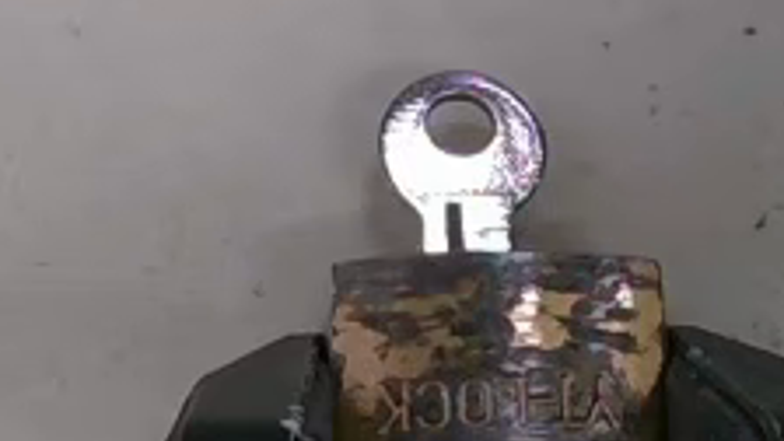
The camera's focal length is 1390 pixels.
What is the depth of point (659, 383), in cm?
9.2
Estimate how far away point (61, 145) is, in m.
0.115
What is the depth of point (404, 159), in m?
0.104
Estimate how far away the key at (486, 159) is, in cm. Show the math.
Physical size ≈ 1.2 cm
Opposite edges: (387, 165), (545, 157)
Size in pixels = √((545 − 387)² + (165 − 157)²) = 158 px
Depth = focal length × physical size ÷ size in pixels = 1390 × 1.2 ÷ 158 = 10.6 cm
